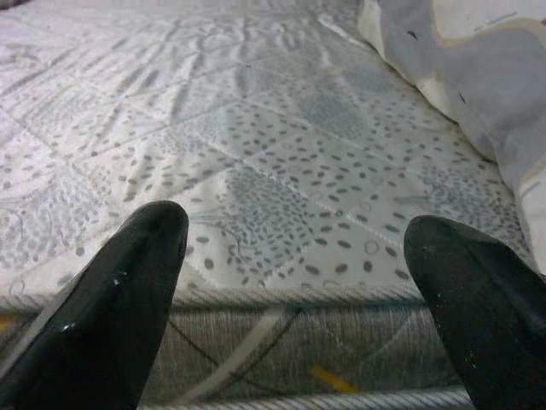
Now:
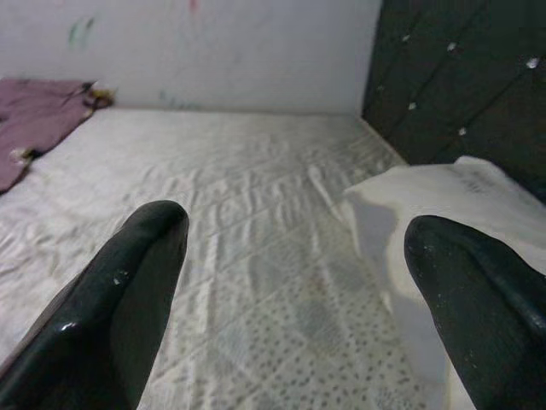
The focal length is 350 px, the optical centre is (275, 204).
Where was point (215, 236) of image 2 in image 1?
[194, 55]
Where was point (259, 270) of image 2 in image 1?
[250, 76]
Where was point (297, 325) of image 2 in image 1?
[299, 113]
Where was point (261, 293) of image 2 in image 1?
[250, 90]
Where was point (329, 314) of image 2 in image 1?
[346, 107]
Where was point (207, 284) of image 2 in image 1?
[178, 85]
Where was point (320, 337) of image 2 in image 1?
[333, 124]
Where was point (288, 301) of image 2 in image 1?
[288, 95]
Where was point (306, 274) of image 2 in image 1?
[313, 79]
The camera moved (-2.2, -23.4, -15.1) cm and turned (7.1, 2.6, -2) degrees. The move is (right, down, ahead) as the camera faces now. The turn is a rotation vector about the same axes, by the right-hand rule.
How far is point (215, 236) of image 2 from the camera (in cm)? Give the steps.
Match in image 1: (194, 55)
Lens distortion: small
With the camera's turn undone = (194, 55) rotated by (-7.1, -2.6, 2) degrees = (185, 100)
Parallax in y = 100 - 236 = -136 px
Pixels from centre = 100 - 204 = -104 px
Depth = (focal length × move down - pixels from centre × move ahead) / parallax = (350 × (-23.4) - (-104) × (-15.1)) / (-136) = (-8190 - 1570.4) / (-136) = -9760.4 / (-136) = 71.8 cm
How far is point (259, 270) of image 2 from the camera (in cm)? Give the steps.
Match in image 1: (250, 76)
Lens distortion: small
With the camera's turn undone = (250, 76) rotated by (-7.1, -2.6, 2) degrees = (239, 122)
Parallax in y = 122 - 270 = -148 px
Pixels from centre = 122 - 204 = -82 px
Depth = (focal length × move down - pixels from centre × move ahead) / parallax = (350 × (-23.4) - (-82) × (-15.1)) / (-148) = (-8190 - 1238.2) / (-148) = -9428.2 / (-148) = 63.7 cm
